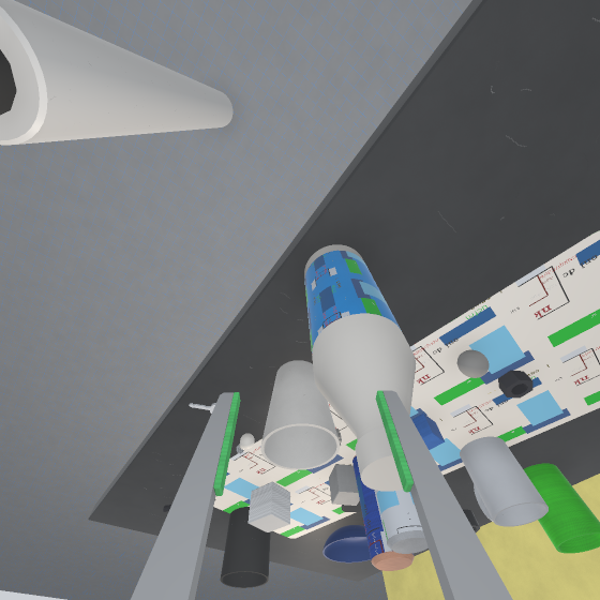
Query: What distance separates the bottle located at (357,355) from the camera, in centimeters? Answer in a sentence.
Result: It's roughly 15.6 cm from the lens.
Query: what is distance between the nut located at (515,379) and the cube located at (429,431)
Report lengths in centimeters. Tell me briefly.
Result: Estimated: 12.7 cm.
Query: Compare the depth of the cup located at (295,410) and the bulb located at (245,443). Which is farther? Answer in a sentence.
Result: The bulb, it's more distant.
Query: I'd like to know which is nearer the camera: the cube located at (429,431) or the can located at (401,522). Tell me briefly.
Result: The can, I think.
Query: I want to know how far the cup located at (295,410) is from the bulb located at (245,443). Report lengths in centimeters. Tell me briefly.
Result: Best guess: 17.5 cm.
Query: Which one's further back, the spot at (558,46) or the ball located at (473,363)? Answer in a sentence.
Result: I'd go with the ball located at (473,363).
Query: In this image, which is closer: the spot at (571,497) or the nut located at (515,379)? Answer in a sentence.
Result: The nut located at (515,379) is nearer.
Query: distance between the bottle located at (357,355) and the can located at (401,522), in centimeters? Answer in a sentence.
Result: The distance is about 29.2 cm.
